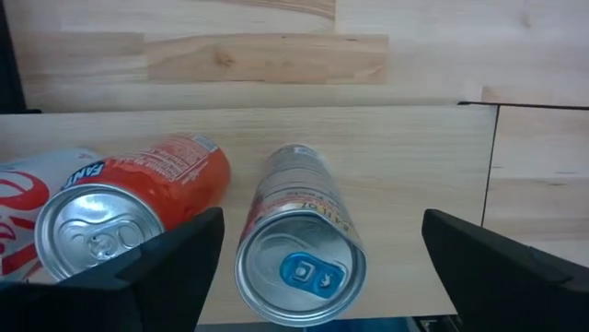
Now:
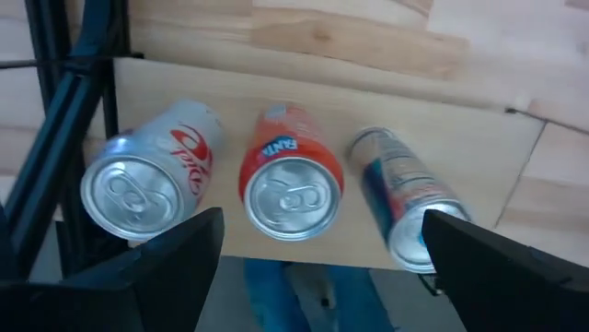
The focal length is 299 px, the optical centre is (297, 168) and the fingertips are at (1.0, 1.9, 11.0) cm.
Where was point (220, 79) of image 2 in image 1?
[104, 120]
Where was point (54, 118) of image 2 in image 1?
out of view
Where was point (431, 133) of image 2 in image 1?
[361, 142]
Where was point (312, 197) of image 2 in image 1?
[128, 235]
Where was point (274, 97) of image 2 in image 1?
[168, 130]
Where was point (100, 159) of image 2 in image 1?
out of view
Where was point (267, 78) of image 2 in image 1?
[156, 111]
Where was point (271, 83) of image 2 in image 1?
[161, 115]
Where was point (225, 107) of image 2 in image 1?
[113, 149]
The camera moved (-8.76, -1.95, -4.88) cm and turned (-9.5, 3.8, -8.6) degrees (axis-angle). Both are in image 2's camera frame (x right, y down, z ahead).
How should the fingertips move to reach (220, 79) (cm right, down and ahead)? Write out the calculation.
In image 1: (104, 120)
Lens distortion: small
Without the rotation = (104, 120) rotated by (9.5, -3.8, 8.6) degrees = (78, 30)
Disparity in x = 78 - 220 = -142 px
Pixels from centre = 78 - 297 = -219 px
Depth = (focal length * move right - pixels from centre * move ahead) / disparity = (299 * (-8.76) - (-219) * (-4.88)) / (-142) = (-2619.24 - 1068.72) / (-142) = -3687.96 / (-142) = 26.0 cm
Right of the camera = (x - centre x) * depth / focal length = (220 - 297) * 26.0 / 299 = -6.7 cm
Down from the camera = (y - centre y) * depth / focal length = (79 - 168) * 26.0 / 299 = -7.7 cm
From the fingertips = (right, down, depth) - fingertips = (-6.7, -7.7, 26.0) - (1.0, 1.9, 11.0) = (-7.7, -9.6, 15.0) cm
Is that point where the fingertips would close? no
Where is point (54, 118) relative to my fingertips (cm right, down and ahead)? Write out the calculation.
In image 1: out of view, so can't triangulate
Depth: about 21.5 cm
Right of the camera: about -17.7 cm
Down from the camera: about -3.7 cm
From the fingertips = (right, down, depth) - fingertips = (-17.7, -3.7, 21.5) - (1.0, 1.9, 11.0) = (-18.7, -5.6, 10.5) cm
Is that point where the fingertips would close? no
